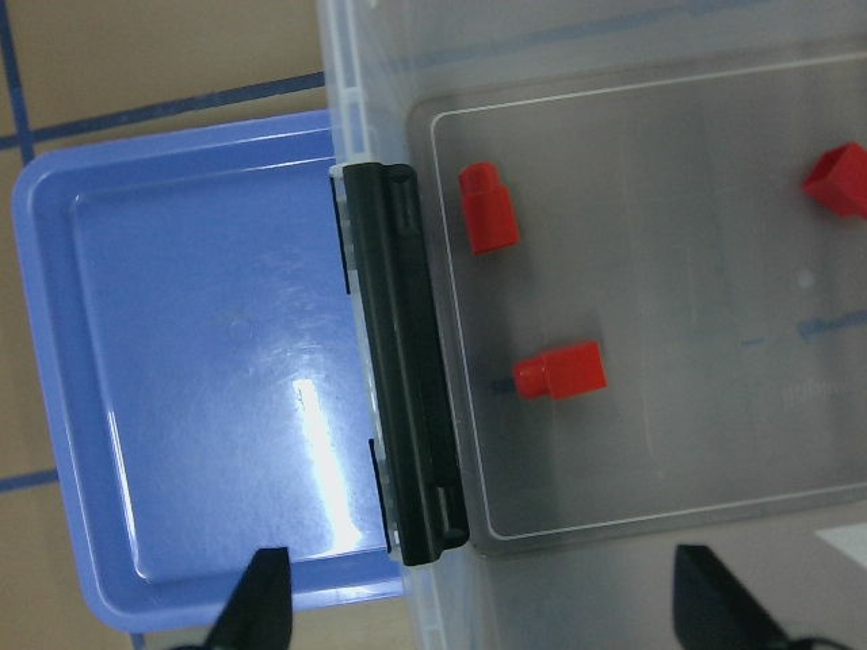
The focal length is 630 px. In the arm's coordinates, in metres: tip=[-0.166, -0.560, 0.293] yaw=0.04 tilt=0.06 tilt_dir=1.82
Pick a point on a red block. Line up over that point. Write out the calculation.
Red block: at (835, 182)
Spot straight below the gripper: (459, 386)
Gap right in the picture ≈ 0.251 m
Gap up in the picture ≈ 0.140 m
Picture right, in the arm's axes = (cos(yaw), sin(yaw)) = (cos(0.04), sin(0.04)) = (0.999, 0.040)
Picture up, in the arm's axes = (-sin(yaw), cos(yaw)) = (-0.040, 0.999)
Move = gap right · picture right + gap up · picture up = 0.251 · (0.999, 0.040) + 0.140 · (-0.040, 0.999) = (0.245, 0.150) m
Target = tip + move = (-0.166, -0.560) + (0.245, 0.150) = (0.079, -0.410) m
Length of the move = √(0.245² + 0.150²) = 0.287 m
Lined up before moving (within 0.02 m)? 0.287 ≥ 0.02, so no
